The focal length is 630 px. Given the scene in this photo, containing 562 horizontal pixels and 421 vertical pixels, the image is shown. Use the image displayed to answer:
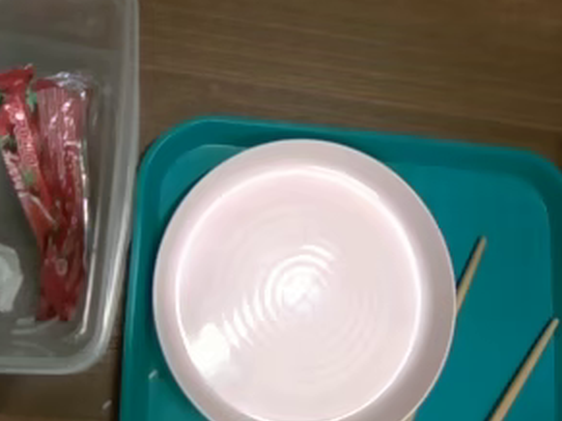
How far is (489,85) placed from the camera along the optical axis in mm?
459

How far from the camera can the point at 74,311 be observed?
0.323 metres

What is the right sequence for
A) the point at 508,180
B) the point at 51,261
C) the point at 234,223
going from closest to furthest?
the point at 51,261, the point at 234,223, the point at 508,180

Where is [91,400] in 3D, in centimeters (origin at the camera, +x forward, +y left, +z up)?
(34.5, 10.7, -10.7)

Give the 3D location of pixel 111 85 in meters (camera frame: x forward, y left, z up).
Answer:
(0.293, 0.080, 0.058)

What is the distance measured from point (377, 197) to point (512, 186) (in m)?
0.108

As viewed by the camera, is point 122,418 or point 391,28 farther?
point 391,28

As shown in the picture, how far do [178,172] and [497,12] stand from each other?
0.880 ft

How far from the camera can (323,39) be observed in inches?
16.89

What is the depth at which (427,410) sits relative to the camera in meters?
0.395

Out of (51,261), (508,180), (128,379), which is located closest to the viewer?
(51,261)

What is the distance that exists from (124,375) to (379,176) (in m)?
0.194

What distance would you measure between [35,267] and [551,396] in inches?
13.37

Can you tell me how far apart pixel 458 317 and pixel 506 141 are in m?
0.133

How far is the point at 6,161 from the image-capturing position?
333mm

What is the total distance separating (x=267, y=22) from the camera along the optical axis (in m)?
0.420

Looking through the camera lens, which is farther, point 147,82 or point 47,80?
point 147,82

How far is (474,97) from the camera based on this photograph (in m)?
0.454

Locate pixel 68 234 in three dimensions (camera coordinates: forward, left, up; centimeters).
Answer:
(33.0, 11.4, -1.3)

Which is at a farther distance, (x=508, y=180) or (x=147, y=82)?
(x=508, y=180)

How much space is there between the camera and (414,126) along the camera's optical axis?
43.6cm

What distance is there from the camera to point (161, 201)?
1.233 feet

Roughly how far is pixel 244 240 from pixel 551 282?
0.717 feet
